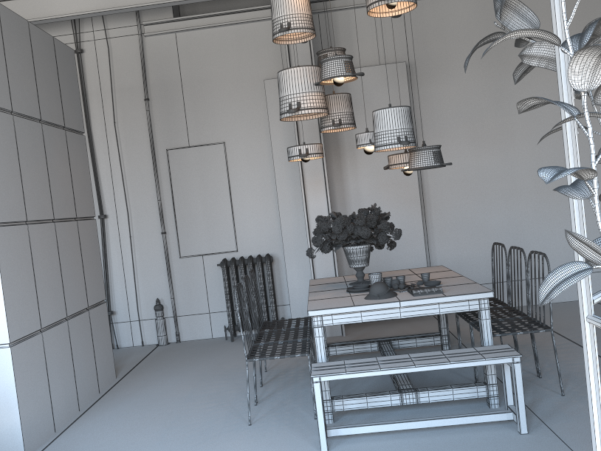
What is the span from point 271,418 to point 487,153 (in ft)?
14.9

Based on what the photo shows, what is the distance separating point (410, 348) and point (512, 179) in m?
2.67

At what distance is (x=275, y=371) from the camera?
6018 millimetres

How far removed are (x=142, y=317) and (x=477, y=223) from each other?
13.8 feet

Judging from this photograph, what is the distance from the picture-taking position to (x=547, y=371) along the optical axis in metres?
5.12

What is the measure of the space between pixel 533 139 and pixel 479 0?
173cm

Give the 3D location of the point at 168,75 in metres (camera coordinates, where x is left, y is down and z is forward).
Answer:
(1.59, -1.81, 7.87)

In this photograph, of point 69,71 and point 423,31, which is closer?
point 69,71

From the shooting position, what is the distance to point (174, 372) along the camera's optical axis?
6408 mm

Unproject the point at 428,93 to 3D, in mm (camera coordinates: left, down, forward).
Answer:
(-1507, -1556, 7807)

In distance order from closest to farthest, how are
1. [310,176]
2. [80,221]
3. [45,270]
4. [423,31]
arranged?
[45,270] → [80,221] → [310,176] → [423,31]

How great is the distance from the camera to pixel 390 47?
7802 mm

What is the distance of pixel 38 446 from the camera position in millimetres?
4577

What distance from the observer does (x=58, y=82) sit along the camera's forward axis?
19.0 ft

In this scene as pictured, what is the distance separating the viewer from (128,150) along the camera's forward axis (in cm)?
792

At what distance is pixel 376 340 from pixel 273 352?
168cm

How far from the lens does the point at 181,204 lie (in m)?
7.91

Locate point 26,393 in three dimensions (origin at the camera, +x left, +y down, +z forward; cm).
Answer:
(192, 118, 449)

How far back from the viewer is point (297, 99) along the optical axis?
17.4ft

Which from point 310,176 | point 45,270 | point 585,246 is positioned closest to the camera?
point 585,246

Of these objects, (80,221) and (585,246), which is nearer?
(585,246)

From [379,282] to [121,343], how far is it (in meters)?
4.52
